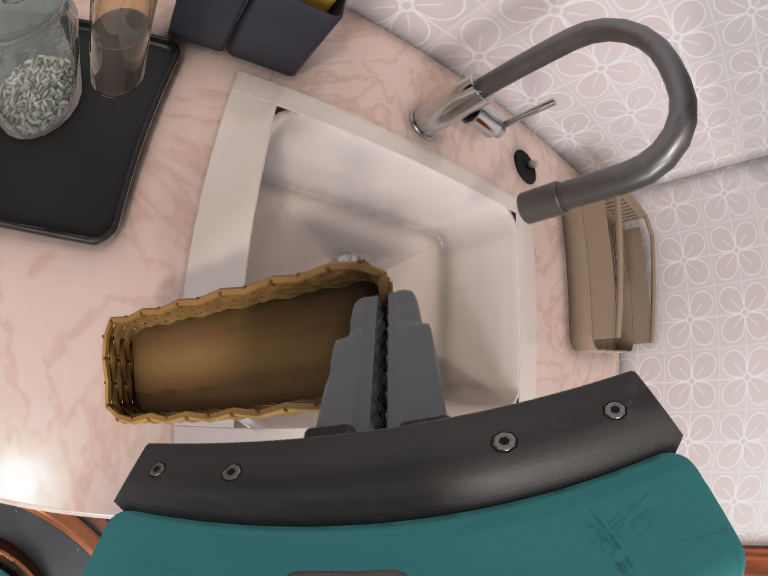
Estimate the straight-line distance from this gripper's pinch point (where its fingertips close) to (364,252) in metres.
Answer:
0.42

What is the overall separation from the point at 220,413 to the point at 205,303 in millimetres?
53

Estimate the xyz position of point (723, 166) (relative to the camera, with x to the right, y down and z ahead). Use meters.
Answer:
(0.866, -0.310, 0.609)

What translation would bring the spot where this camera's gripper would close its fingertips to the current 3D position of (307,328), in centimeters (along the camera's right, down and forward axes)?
(-3.9, 0.9, 2.2)

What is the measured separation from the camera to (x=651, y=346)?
2.450 feet

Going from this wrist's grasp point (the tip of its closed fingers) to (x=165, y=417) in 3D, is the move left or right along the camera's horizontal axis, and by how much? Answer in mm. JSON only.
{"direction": "left", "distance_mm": 110}

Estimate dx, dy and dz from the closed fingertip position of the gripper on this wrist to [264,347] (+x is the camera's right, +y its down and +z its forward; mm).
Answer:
(-62, 19, 23)

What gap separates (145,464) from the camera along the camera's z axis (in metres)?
0.06

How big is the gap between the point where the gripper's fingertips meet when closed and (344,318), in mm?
29

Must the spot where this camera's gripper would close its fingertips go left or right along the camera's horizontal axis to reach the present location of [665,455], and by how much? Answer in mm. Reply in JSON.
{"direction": "right", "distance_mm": 42}

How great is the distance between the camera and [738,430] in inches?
20.05

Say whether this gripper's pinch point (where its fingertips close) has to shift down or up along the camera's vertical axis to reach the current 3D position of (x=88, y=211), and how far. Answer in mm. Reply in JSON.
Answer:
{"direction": "up", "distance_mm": 70}

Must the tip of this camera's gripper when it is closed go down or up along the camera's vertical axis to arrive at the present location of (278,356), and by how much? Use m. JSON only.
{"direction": "down", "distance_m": 0.023}

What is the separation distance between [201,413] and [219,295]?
5.7cm

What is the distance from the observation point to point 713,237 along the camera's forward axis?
636 mm

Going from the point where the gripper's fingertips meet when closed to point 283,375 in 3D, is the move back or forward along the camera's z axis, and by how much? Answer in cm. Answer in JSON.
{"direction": "forward", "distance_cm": 1.8}

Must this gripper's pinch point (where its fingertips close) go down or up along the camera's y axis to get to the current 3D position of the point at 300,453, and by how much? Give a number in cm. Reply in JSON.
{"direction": "down", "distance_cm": 2.0}

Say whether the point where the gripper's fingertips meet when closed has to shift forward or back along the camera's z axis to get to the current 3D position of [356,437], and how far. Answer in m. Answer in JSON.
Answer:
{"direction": "back", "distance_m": 0.089}

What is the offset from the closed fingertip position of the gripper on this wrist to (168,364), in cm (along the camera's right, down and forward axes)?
(-12.6, 3.3, 3.0)

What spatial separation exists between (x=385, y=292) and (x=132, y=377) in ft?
0.55
